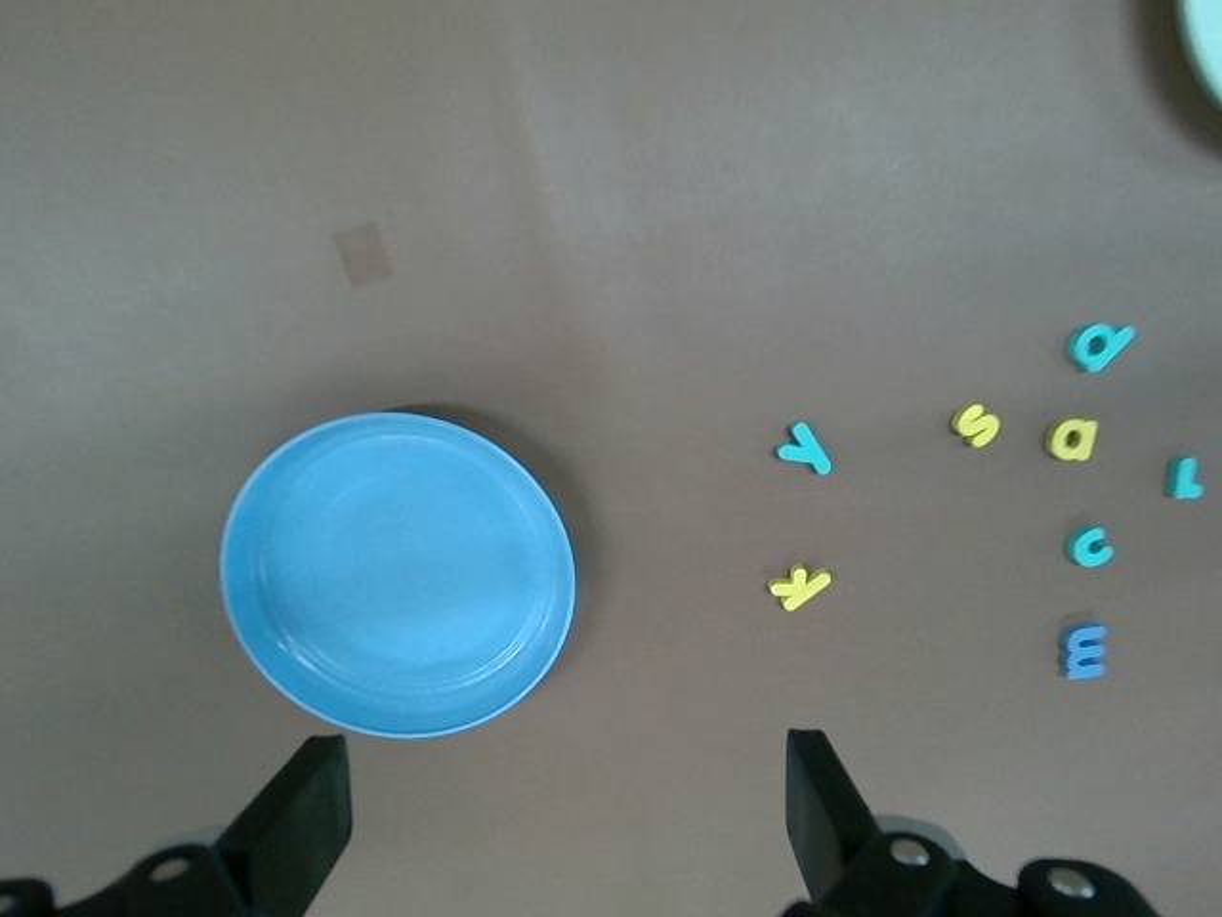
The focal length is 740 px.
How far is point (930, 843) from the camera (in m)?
0.105
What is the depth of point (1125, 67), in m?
0.387
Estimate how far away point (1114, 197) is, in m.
0.405
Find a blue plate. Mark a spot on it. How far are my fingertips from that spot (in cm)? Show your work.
Where the fingertips would meet: pixel (570, 746), depth ≈ 16.4 cm
Blue plate: pixel (401, 577), depth ≈ 43.7 cm
Ahead = object depth - fingertip depth = 43.7 - 16.4 = 27.3 cm
Right of the fingertips ≈ -11.7 cm
Down from the fingertips ≈ 0.3 cm
Total distance = sqrt(ahead^2 + right^2 + down^2) = sqrt(27.3^2 + (-11.7)^2 + 0.3^2) = 29.7 cm
